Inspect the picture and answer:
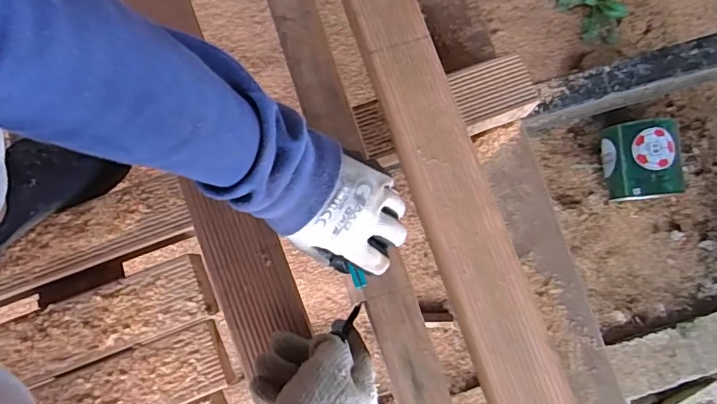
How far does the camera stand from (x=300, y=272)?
1.459m

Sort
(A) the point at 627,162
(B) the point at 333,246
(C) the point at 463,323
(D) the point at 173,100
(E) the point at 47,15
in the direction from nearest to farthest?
(E) the point at 47,15, (D) the point at 173,100, (B) the point at 333,246, (C) the point at 463,323, (A) the point at 627,162

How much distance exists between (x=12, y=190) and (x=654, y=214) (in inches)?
64.40

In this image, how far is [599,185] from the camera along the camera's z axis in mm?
1563

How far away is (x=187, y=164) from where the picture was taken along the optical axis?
12.83 inches

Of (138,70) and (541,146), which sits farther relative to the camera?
(541,146)

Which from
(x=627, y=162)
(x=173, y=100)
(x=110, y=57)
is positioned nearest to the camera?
(x=110, y=57)

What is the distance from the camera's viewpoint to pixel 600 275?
1.519m

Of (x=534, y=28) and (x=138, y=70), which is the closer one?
(x=138, y=70)

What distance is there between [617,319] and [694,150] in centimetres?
59.3

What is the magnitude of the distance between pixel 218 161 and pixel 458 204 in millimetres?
257

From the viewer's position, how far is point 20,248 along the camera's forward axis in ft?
1.754

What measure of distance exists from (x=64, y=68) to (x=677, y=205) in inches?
69.17

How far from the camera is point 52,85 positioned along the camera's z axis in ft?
0.713

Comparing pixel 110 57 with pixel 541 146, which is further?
pixel 541 146

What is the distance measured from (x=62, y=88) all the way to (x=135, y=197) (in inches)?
13.63

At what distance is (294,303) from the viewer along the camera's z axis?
1.587 ft

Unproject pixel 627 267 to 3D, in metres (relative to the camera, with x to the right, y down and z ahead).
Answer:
(0.804, 0.195, 1.539)

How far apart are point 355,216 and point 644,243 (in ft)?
4.747

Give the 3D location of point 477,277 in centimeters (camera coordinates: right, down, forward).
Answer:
(11.4, 7.2, 49.2)

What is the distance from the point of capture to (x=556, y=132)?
158.9 cm

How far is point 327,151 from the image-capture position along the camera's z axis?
413mm

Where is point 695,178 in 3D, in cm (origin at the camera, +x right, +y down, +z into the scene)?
(104.5, -7.3, 159.8)
